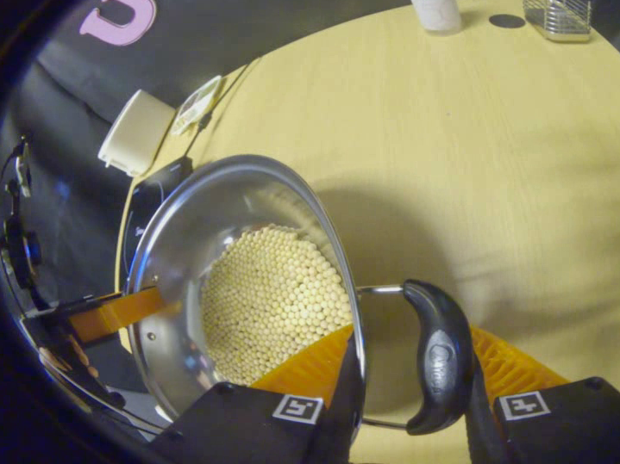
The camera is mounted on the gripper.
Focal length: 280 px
[request] Compute the depth of the spot at (610, 64) in camera coordinates. (in meters)
[reply] 0.115 m
[request] Give me the direct distance from the spot at (467, 411) to the small black disc near (507, 21). (in meters)
[reply] 0.493 m
[request] Locate a pot and estimate the distance from the camera (meters).
[reply] (196, 243), 0.277 m
